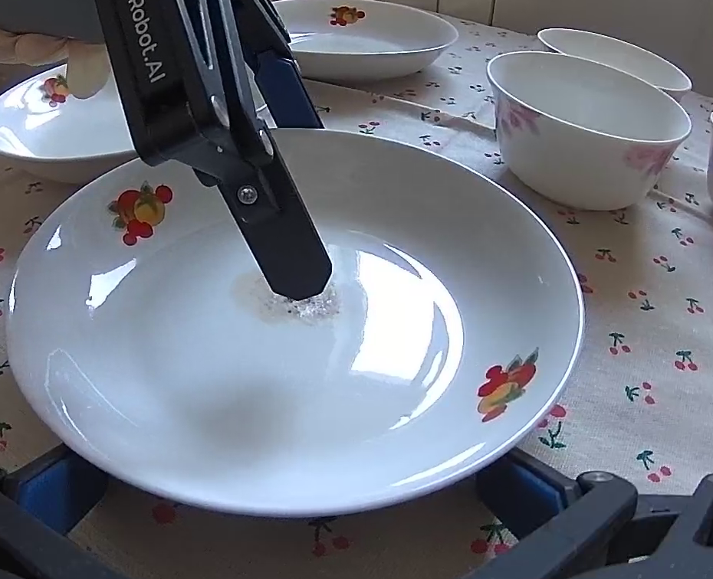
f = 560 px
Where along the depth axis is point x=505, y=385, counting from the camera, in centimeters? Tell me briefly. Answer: I'd estimate 14.7 centimetres.
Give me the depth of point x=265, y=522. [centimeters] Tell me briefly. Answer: It's roughly 13.4 centimetres from the lens.
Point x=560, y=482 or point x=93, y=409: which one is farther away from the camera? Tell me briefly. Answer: That would be point x=93, y=409.
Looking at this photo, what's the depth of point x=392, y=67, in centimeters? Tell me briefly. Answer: Looks like 35.4 centimetres.
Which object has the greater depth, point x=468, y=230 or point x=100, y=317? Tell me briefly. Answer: Point x=468, y=230 is further away.
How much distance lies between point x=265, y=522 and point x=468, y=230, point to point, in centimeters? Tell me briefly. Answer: Best guess: 11.6 centimetres.
